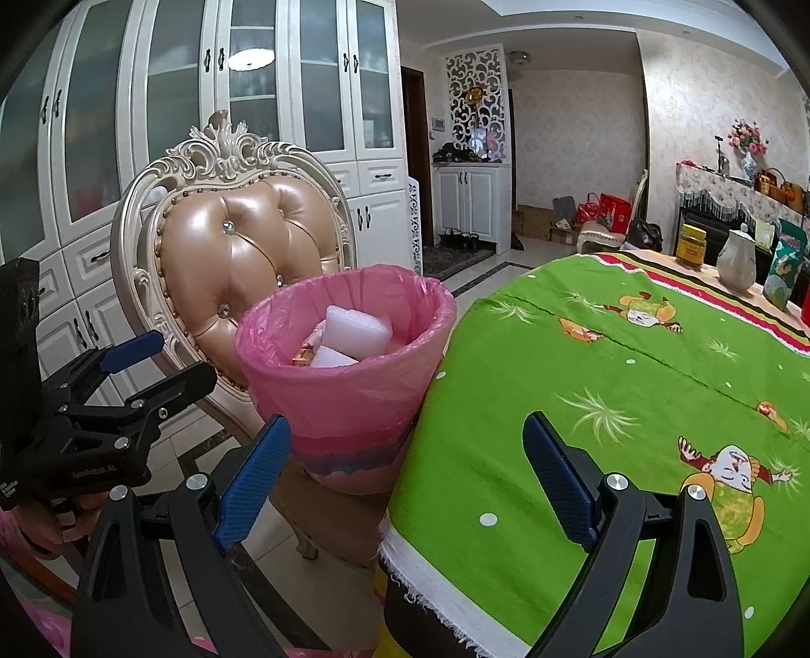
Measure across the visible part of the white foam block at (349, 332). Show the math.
Actual size ≈ 8.2 cm
Endpoints: (325, 324), (387, 345)
Apparent size = sqrt((387 - 325)^2 + (345 - 324)^2) = 65 px
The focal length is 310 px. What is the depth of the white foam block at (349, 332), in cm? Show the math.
Distance = focal length * actual size / apparent size = 310 * 8.2 / 65 = 39.1 cm
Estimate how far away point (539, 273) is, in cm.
49.0
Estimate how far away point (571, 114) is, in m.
2.721
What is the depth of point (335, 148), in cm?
139.7
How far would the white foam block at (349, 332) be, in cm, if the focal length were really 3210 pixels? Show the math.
Distance = focal length * actual size / apparent size = 3210 * 8.2 / 65 = 405.0 cm
